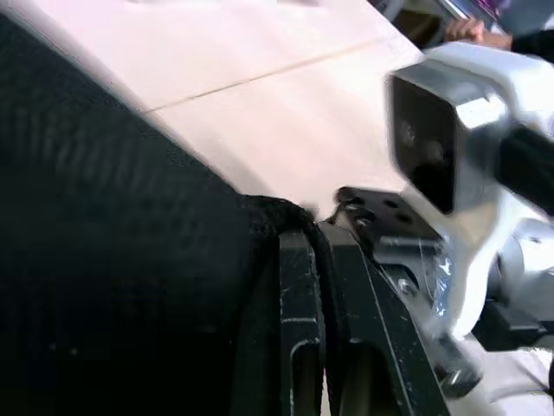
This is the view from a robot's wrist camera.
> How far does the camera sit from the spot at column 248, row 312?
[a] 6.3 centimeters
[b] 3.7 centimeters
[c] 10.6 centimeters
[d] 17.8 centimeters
[a]
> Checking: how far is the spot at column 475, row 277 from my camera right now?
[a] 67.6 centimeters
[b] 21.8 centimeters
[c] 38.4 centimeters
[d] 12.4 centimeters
[d]
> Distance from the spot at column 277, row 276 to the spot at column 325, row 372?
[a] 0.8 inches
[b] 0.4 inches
[a]
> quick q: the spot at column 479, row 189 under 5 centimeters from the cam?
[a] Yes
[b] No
[b]
